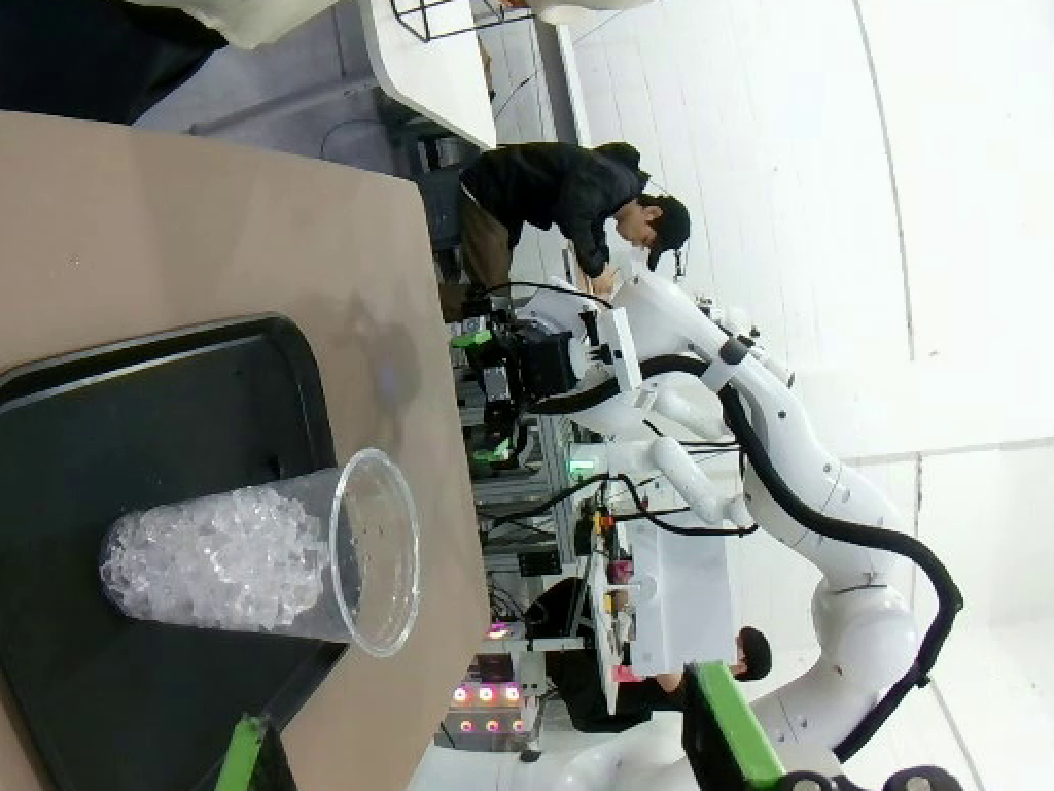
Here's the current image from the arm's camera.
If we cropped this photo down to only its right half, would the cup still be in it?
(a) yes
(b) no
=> (b)
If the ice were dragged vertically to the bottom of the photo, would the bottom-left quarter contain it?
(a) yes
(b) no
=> (a)
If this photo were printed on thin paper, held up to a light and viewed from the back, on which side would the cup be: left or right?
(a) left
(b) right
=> (b)
